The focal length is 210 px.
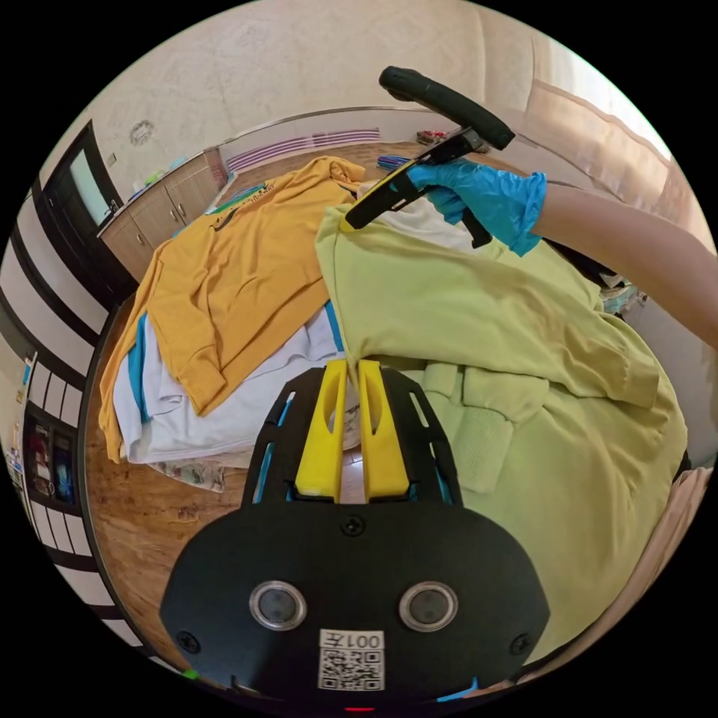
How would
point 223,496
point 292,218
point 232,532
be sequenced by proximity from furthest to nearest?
point 223,496 > point 292,218 > point 232,532

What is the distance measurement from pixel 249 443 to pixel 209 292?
0.264 meters

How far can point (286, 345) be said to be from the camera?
27.3 cm

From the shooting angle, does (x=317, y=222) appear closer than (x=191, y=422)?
No

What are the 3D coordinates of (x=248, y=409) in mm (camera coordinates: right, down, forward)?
(-148, 60, 245)

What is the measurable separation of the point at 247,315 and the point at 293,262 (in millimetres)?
117

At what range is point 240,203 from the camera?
438mm

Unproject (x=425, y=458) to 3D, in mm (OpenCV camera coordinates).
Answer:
(23, 35, 70)

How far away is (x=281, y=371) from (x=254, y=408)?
0.197 feet

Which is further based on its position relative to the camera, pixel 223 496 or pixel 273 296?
pixel 223 496

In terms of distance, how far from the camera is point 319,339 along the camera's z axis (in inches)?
10.85

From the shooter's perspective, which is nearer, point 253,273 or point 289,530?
point 289,530

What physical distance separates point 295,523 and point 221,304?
13.59 inches

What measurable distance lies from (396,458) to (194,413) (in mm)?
314

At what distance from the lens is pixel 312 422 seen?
0.082 m

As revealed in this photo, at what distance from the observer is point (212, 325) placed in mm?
263

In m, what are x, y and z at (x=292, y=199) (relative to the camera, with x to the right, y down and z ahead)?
(-0.164, -0.382, 0.388)

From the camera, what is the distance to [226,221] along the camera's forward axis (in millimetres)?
409

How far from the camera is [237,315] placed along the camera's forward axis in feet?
0.913

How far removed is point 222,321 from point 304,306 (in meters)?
0.137

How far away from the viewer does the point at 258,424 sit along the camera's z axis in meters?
0.241

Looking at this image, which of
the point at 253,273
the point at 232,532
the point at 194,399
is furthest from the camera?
the point at 253,273

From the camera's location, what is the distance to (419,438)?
7.7 centimetres
